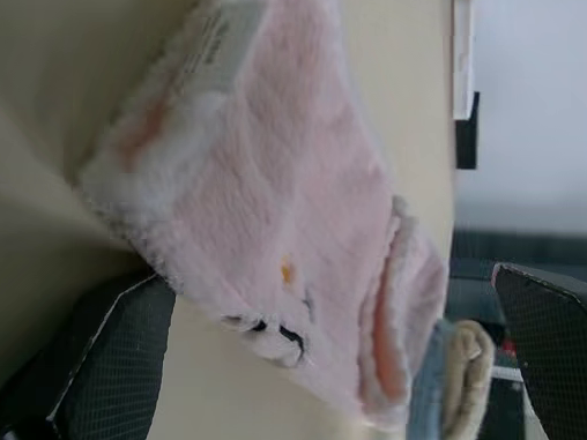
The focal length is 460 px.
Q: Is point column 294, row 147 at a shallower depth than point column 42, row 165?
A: no
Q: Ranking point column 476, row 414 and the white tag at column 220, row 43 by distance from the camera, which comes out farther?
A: point column 476, row 414
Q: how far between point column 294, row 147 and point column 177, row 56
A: 41 mm
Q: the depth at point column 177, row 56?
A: 79 mm
